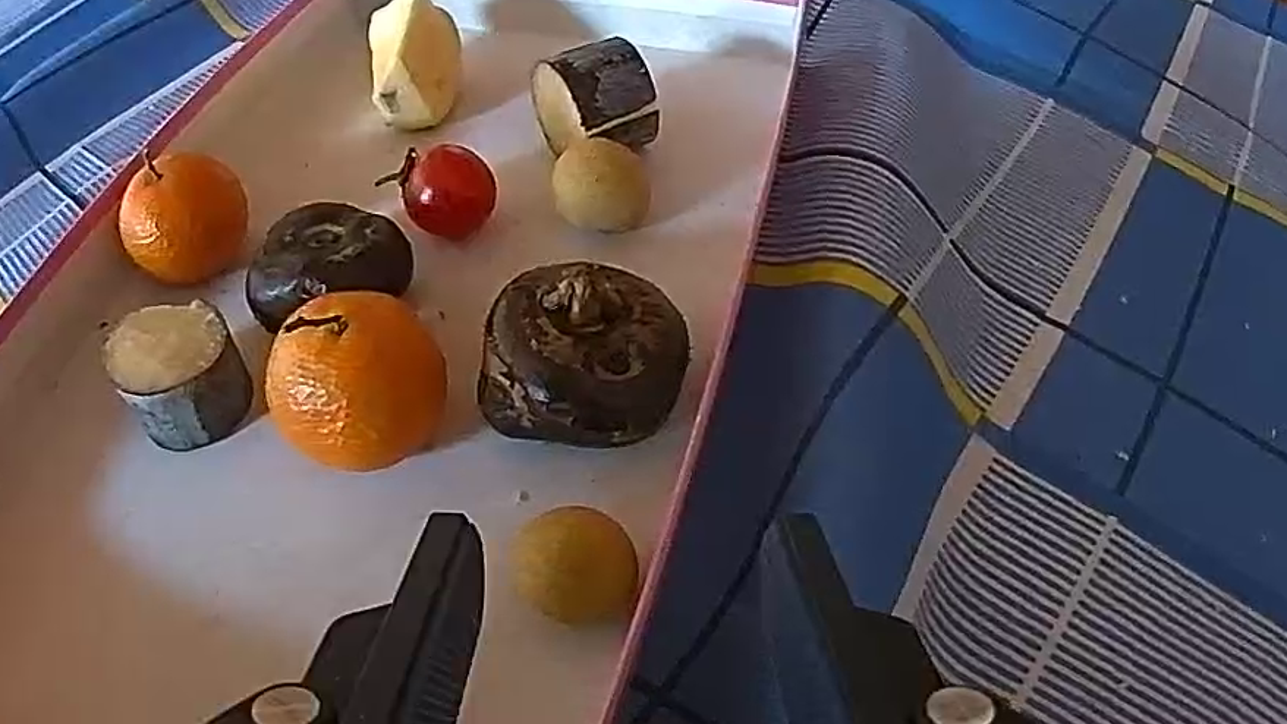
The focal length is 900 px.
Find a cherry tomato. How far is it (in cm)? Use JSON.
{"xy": [449, 191], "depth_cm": 24.3}
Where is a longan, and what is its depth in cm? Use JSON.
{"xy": [598, 185], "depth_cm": 24.1}
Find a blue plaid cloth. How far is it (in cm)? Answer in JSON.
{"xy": [1227, 299], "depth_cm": 23.9}
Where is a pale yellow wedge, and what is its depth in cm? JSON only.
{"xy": [412, 56], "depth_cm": 27.6}
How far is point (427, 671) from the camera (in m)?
0.086
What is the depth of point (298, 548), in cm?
19.0
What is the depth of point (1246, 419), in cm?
20.8
